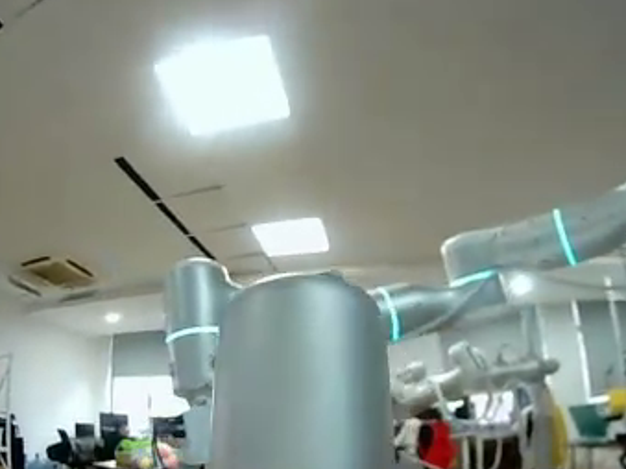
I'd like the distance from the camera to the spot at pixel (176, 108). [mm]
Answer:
about 2101 mm
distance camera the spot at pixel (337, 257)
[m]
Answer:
about 4.030 m
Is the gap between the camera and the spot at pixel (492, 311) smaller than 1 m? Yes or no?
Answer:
yes
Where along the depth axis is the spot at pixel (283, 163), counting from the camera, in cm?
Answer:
about 267.1 cm
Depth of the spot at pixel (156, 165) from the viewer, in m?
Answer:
about 2.525 m
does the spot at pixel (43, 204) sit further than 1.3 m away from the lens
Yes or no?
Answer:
yes
